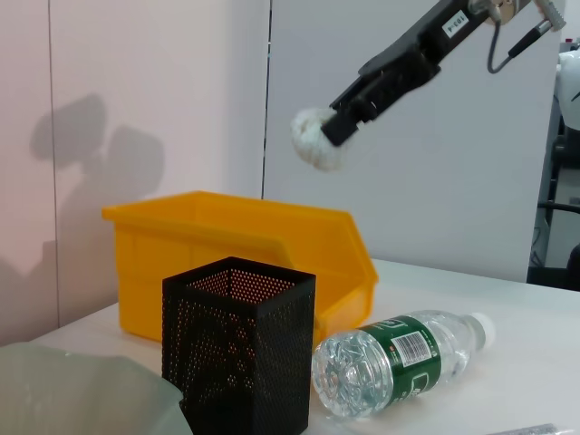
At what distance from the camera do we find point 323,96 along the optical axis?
809mm

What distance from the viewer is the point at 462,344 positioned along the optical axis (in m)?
0.429

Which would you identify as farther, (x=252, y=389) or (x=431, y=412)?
(x=431, y=412)

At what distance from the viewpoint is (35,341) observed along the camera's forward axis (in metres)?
0.494

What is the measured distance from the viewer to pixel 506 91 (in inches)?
28.31

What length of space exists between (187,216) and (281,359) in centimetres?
28.7

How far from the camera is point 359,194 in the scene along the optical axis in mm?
817

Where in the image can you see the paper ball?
(314, 140)

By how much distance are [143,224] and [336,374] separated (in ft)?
0.678

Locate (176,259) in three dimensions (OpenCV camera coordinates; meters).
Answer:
(-0.091, 0.034, 0.465)

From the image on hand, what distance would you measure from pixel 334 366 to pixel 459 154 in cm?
46.5

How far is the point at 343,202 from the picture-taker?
829 millimetres

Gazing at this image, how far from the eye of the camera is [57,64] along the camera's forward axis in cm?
50.8

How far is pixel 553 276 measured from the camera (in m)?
1.658

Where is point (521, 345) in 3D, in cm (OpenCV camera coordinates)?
(22.8, 12.1, 53.5)

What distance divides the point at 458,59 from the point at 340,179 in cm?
22.9

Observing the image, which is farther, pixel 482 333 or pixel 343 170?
pixel 343 170

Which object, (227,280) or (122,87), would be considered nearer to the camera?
(227,280)
